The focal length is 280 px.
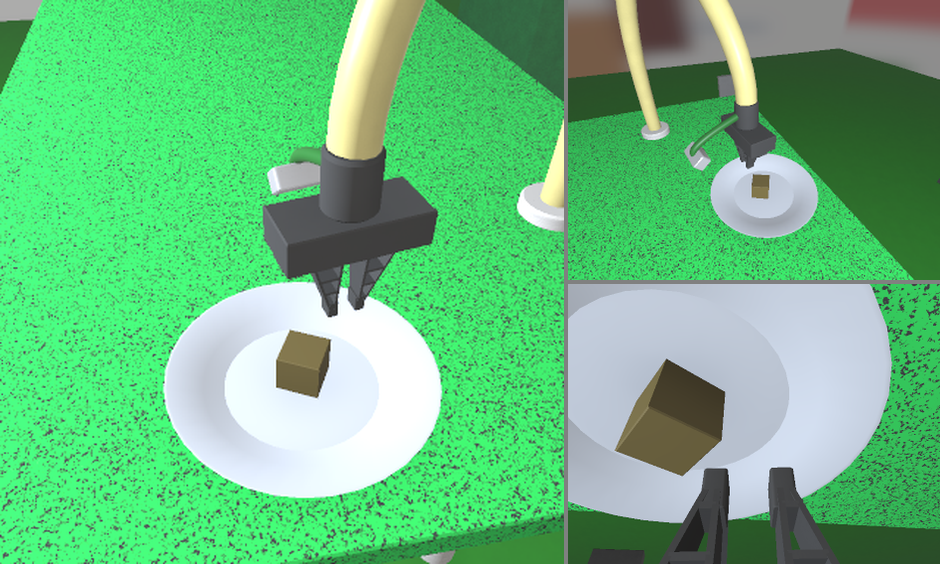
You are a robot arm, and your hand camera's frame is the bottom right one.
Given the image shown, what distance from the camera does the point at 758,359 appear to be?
155mm

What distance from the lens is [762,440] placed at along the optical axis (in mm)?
207

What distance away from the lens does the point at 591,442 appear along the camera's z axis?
7.92 inches

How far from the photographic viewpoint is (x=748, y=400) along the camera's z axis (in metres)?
0.18

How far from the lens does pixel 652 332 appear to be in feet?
0.46

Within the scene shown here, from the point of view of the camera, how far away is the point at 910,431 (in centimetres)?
21.1

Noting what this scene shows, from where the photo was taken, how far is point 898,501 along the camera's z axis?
0.29 m

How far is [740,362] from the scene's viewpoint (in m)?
0.16

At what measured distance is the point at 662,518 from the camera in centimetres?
25.1
